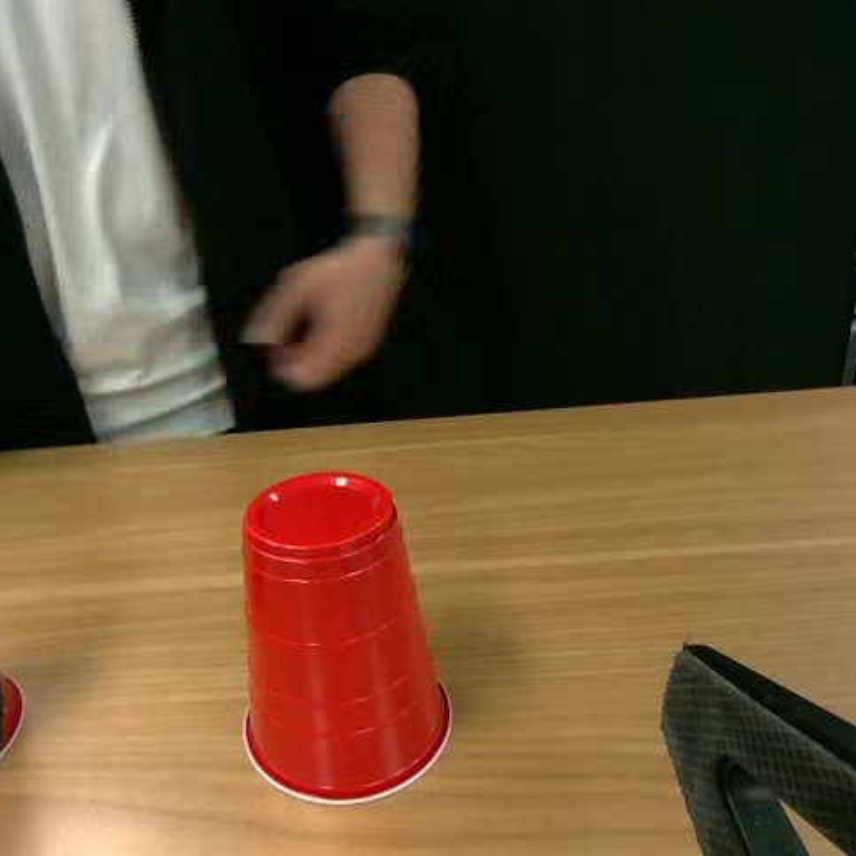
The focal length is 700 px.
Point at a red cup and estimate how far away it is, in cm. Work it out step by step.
Pixel: (350, 712)
Edge pixels: (346, 473), (346, 801)
Size in pixels = 801 - 473 = 328 px
Real size ≈ 13.5 cm
Distance from the camera = focal length · real size / size in pixels = 700 · 13.5 / 328 = 28.8 cm
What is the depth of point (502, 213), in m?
0.698
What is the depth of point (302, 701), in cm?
27.4
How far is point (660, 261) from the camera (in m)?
0.714
